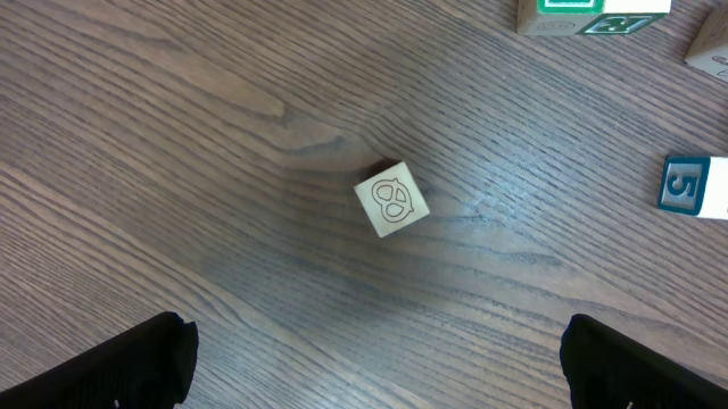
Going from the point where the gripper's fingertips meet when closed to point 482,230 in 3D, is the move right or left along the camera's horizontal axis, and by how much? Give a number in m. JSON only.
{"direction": "right", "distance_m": 0.070}

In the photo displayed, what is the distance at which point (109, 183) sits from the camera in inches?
9.26

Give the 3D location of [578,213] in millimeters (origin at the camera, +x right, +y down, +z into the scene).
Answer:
(123, 4, 212)

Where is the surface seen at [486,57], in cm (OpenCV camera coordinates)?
(6.8, -8.4, 20.8)

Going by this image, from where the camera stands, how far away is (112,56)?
226 millimetres

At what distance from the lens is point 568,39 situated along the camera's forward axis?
0.203 metres

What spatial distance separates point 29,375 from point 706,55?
45.7 centimetres

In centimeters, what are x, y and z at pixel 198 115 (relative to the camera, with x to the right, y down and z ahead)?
(-10.2, -5.5, 22.6)

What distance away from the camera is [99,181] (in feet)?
0.774

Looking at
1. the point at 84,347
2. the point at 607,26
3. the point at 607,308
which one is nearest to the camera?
the point at 607,26

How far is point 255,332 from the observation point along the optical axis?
0.238 meters

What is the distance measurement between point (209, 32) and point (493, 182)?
19.0cm

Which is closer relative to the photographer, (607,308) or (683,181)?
(683,181)

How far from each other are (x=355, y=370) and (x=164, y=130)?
193 mm

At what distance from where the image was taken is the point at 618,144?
0.206 metres

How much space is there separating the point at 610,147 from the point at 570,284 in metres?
0.082

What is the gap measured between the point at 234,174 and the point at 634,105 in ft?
0.768

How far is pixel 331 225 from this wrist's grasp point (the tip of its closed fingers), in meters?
0.134

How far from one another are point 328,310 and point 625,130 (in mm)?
203

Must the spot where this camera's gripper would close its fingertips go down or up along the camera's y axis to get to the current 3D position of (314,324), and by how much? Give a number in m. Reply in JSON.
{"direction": "down", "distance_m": 0.042}

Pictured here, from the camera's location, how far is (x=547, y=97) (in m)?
0.207

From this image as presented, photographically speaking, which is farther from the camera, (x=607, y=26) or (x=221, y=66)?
(x=221, y=66)

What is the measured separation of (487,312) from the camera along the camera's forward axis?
0.732 ft

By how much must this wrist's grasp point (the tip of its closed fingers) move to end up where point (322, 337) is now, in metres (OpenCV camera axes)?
(-0.026, 0.050, 0.139)

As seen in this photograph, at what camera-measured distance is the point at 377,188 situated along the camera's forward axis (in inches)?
7.51

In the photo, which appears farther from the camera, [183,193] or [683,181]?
[183,193]

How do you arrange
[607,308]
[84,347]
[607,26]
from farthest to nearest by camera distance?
[84,347] > [607,308] > [607,26]
